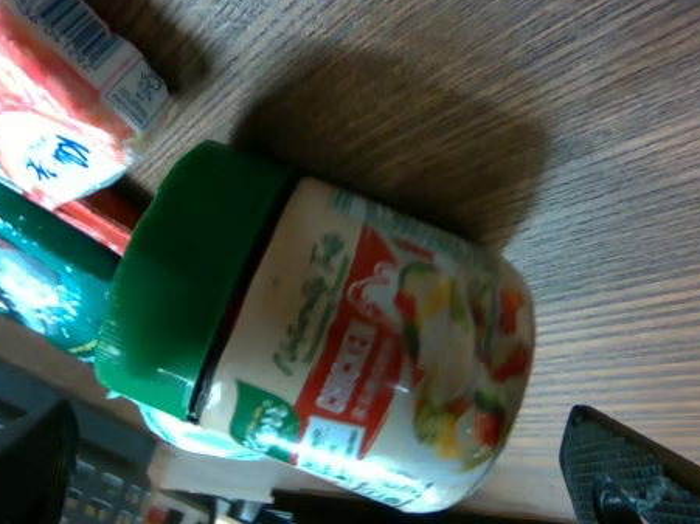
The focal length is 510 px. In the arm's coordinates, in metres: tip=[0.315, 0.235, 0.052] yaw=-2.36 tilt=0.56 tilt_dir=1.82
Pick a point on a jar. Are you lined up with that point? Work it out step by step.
Jar: at (318, 327)
Spot straight below the gripper: (327, 398)
Offset right in the picture ≈ -0.004 m
Offset up in the picture ≈ 0.008 m
Picture right, in the arm's axes = (cos(yaw), sin(yaw)) = (cos(-2.36), sin(-2.36)) = (-0.710, -0.704)
Picture up, in the arm's axes = (-sin(yaw), cos(yaw)) = (0.704, -0.710)
Move = offset right × picture right + offset up × picture up = -0.004 × (-0.710, -0.704) + 0.008 × (0.704, -0.710) = (0.008, -0.003) m
Goal = tip + move = (0.315, 0.235) + (0.008, -0.003) = (0.323, 0.232) m
Distance to move = √(0.008² + (-0.003)²) = 0.009 m
Lined up (within 0.02 m)? 0.009 < 0.02, so yes
